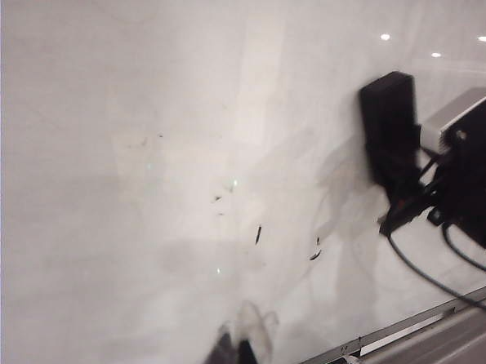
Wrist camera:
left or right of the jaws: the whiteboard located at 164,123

Left.

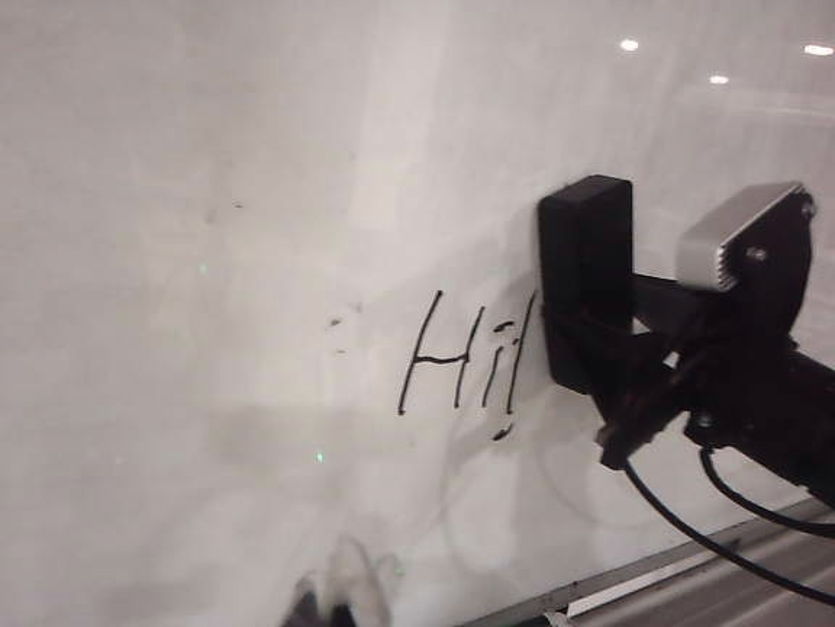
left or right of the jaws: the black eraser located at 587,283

Right.

